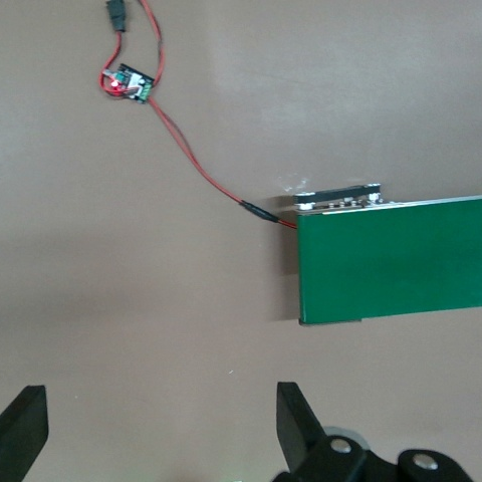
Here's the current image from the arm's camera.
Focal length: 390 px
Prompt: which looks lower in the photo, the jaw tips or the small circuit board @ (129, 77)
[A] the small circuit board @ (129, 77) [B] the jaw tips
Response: [B]

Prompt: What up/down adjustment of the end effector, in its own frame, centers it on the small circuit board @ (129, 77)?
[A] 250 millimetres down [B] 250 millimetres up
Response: [B]

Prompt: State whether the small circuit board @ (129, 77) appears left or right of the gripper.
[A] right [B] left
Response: [B]

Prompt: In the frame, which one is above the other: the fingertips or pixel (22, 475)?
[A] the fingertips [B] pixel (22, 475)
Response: [A]

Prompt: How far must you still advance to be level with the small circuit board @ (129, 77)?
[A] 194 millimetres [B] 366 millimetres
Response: [B]

